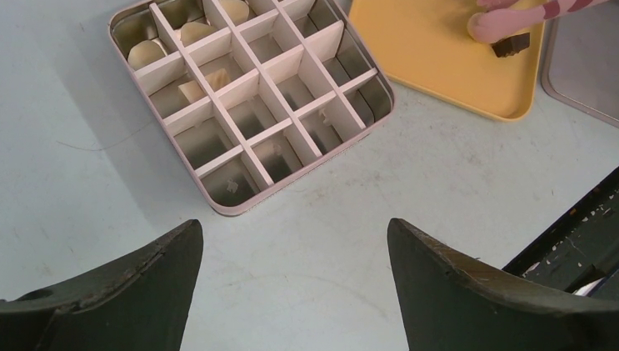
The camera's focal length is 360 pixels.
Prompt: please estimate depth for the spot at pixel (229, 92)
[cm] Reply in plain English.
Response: Roughly 29.5 centimetres.

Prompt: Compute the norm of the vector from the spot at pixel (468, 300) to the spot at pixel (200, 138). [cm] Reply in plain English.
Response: Straight line: 28.6 centimetres.

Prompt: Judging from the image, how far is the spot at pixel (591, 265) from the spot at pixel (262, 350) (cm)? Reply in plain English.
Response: 35.5 centimetres or so.

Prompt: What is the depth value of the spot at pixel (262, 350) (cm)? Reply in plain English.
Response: 30.3 centimetres or so.

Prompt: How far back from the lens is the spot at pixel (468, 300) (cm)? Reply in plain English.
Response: 7.9 centimetres or so.

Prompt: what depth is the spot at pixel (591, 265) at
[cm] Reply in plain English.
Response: It's roughly 38.4 centimetres from the lens.

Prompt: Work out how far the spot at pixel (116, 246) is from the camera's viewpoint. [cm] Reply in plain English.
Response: I'd estimate 29.4 centimetres.

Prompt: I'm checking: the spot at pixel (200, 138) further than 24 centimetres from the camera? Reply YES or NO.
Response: YES

